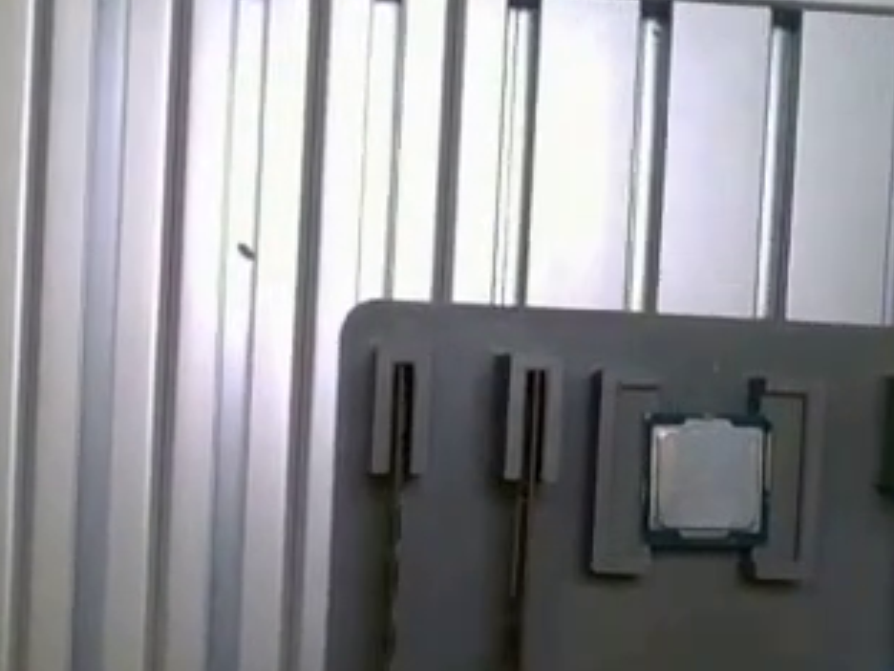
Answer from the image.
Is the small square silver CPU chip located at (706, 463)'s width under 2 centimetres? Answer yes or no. No.
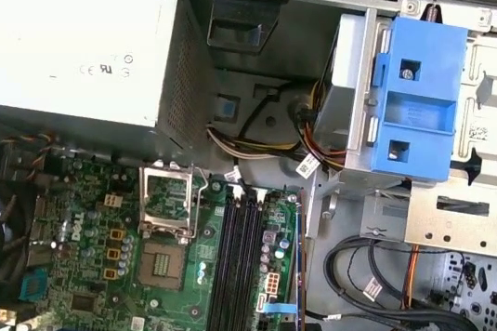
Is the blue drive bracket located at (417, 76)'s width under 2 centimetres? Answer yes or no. No.
